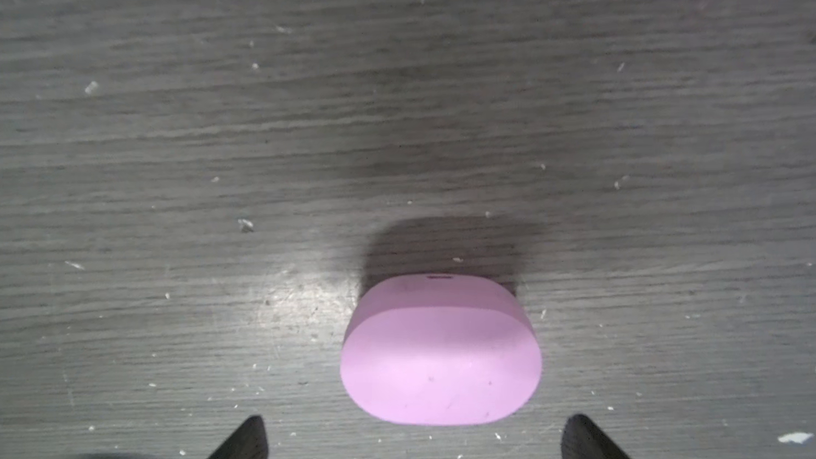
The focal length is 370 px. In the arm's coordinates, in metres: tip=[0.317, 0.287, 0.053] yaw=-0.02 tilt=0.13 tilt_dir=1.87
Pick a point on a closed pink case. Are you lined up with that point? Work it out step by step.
Closed pink case: pixel (440, 353)
Spot straight below the gripper: (427, 395)
Offset right in the image ~ 0.004 m
Offset up in the image ~ 0.013 m
Image right, in the arm's axes = (cos(yaw), sin(yaw)) = (cos(-0.02), sin(-0.02)) = (1.000, -0.020)
Image up, in the arm's axes = (-sin(yaw), cos(yaw)) = (0.020, 1.000)
Move = offset right * image right + offset up * image up = 0.004 * (1.000, -0.020) + 0.013 * (0.020, 1.000) = (0.004, 0.013) m
New position = tip + move = (0.317, 0.287) + (0.004, 0.013) = (0.321, 0.300) m
Length of the move = sqrt(0.004**2 + 0.013**2) = 0.014 m
Lined up (within 0.02 m)? 0.014 < 0.02, so yes
